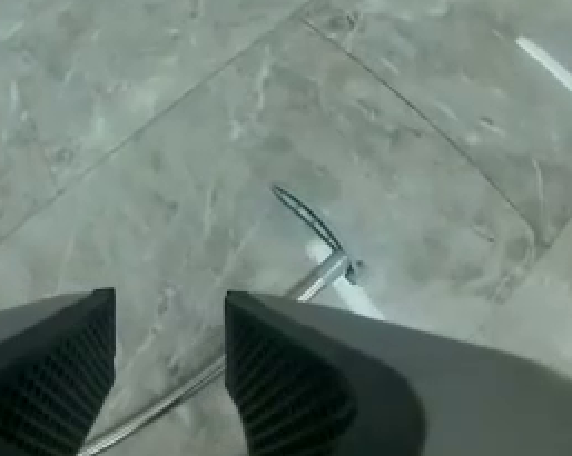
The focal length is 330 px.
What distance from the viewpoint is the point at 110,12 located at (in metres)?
0.424

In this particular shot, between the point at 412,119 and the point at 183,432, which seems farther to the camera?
the point at 412,119

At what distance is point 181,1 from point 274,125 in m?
0.269

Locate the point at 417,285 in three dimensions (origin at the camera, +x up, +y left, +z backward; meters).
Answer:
(-0.059, -0.129, -0.353)

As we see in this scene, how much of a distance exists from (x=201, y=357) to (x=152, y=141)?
258mm

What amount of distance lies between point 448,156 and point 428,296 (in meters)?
0.145

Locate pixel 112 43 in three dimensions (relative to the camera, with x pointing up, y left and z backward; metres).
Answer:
(0.282, 0.257, -0.414)

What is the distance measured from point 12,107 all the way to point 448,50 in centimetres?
66.3

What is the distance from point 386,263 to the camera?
35.7 cm

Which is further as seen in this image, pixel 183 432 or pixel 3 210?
pixel 3 210

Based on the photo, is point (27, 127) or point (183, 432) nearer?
point (183, 432)

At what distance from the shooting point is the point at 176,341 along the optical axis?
13.76 inches

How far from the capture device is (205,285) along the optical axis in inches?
14.07

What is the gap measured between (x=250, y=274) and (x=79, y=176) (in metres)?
0.256

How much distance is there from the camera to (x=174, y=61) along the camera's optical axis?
0.403 m

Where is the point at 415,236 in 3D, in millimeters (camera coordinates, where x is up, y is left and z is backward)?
(-12, -130, -360)

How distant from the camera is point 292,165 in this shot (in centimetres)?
37.5

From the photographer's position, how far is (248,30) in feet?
1.329

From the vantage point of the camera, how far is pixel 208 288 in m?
0.357

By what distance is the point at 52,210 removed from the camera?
37.4 cm

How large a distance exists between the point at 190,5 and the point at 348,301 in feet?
1.478
